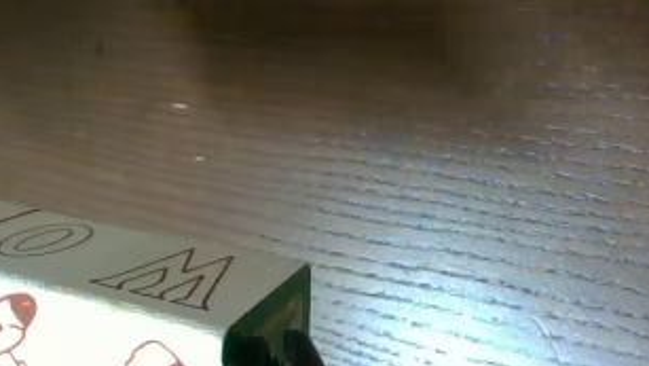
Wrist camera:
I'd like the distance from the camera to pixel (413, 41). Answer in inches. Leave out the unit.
7.1
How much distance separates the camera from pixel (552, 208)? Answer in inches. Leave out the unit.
6.8
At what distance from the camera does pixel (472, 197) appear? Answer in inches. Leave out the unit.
7.1
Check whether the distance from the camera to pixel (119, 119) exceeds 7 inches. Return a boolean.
true
